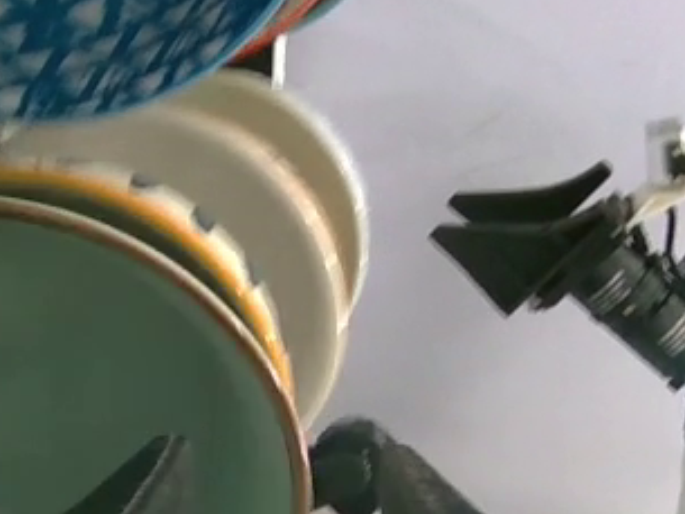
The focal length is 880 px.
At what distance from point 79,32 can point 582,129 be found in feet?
2.363

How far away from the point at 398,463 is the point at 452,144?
2.506ft

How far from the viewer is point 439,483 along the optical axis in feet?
0.378

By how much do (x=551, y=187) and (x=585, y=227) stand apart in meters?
0.101

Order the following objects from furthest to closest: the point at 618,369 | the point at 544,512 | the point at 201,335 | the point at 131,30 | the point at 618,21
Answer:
the point at 544,512
the point at 618,369
the point at 618,21
the point at 131,30
the point at 201,335

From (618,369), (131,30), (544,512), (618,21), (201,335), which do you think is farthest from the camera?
(544,512)

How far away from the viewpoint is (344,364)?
959 mm

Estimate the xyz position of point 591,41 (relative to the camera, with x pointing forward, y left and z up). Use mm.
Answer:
(829, -224, 192)

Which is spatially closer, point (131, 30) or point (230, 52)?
point (230, 52)

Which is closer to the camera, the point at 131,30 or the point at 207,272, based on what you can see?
the point at 207,272

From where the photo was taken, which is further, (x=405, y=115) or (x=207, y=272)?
(x=405, y=115)

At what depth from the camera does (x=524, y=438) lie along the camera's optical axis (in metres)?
0.961

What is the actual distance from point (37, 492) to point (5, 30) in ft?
0.323

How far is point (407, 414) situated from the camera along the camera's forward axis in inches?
38.18

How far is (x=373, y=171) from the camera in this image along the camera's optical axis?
888 millimetres

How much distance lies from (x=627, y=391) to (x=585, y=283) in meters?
0.367

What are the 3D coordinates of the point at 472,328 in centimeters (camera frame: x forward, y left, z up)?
(92.9, -13.5, -7.6)

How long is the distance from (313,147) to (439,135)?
0.590m

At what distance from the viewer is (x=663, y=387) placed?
36.41 inches

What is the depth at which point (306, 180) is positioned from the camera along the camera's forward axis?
0.291 meters

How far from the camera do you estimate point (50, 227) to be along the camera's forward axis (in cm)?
15.5

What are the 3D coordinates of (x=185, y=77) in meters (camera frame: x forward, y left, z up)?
(0.170, 0.030, 0.034)

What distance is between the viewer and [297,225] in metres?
0.238
